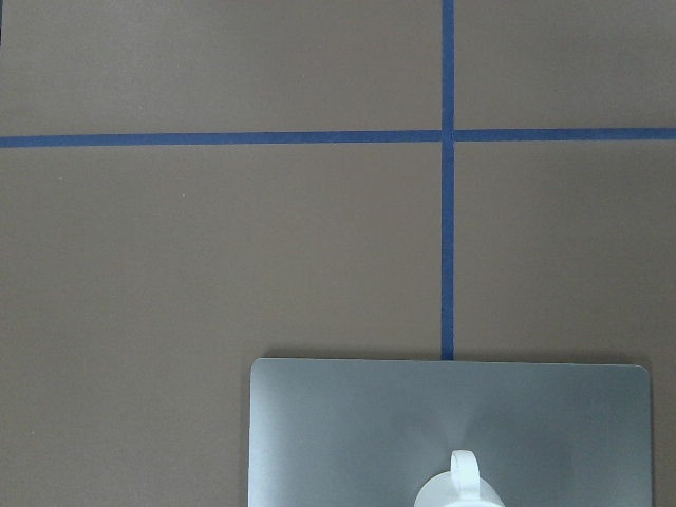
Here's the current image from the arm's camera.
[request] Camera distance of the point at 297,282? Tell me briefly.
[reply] Around 40.9 cm.
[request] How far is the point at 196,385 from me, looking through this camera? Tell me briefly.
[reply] Around 41.1 cm.
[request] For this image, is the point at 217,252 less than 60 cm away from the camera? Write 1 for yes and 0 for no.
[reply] 1
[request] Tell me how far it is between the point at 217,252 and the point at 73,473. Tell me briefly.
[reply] About 22.4 cm.
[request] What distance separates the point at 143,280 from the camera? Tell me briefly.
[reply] Around 42.1 cm.
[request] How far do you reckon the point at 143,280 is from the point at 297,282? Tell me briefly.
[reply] About 13.4 cm, straight-line.
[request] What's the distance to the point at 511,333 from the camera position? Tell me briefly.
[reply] 39.1 cm from the camera.
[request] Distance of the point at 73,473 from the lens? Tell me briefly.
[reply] 41.5 cm from the camera.
